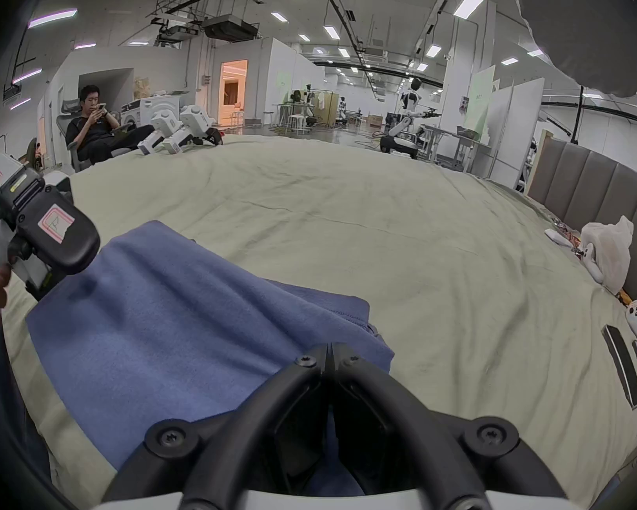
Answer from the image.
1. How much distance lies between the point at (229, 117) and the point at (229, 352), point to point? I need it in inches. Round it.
301
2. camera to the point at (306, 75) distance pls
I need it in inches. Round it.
213
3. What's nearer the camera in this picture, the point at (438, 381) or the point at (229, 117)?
point at (438, 381)
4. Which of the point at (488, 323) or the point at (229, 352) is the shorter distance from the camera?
point at (229, 352)
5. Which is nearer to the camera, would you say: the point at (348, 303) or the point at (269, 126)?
point at (348, 303)
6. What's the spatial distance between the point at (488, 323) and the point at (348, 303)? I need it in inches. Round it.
6
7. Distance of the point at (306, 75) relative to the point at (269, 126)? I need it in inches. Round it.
88
